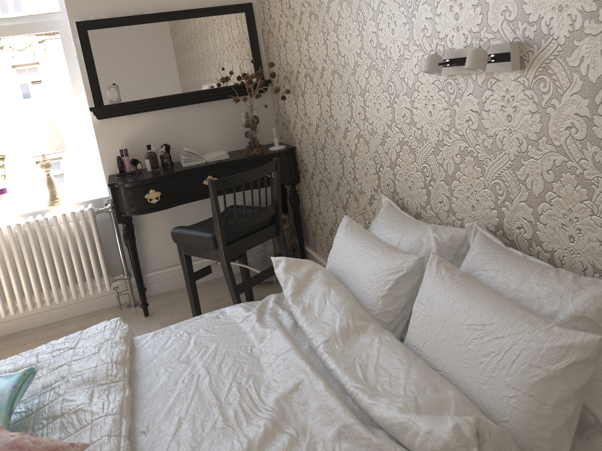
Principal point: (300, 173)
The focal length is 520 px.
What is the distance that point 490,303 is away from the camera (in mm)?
1171

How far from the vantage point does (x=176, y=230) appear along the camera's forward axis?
2.61 meters

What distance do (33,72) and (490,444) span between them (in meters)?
3.21

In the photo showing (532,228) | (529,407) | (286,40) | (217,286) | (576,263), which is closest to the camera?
(529,407)

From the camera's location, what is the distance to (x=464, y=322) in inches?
47.0

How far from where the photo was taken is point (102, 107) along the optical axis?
3.04 m

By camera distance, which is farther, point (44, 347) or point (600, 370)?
point (44, 347)

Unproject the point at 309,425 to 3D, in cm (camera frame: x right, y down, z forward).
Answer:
(2, 57, 118)

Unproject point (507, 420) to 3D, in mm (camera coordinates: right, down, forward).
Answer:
(407, 490, 1025)

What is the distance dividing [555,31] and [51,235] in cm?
277

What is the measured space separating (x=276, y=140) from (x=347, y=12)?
3.88 ft

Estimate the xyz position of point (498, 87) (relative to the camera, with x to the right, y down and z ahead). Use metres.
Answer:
(0.53, -0.23, 1.39)

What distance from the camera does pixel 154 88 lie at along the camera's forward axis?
318cm

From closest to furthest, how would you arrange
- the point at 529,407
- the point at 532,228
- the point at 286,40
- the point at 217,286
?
the point at 529,407 < the point at 532,228 < the point at 286,40 < the point at 217,286

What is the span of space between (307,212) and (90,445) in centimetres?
216

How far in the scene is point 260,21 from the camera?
10.9 ft

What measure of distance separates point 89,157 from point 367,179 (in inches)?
77.7

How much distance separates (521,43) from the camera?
1279mm

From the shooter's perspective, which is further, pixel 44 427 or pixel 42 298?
pixel 42 298

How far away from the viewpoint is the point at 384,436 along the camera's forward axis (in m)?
1.06

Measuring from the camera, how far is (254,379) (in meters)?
1.41

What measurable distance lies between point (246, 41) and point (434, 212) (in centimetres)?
198

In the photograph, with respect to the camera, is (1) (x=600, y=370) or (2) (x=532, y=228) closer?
(1) (x=600, y=370)
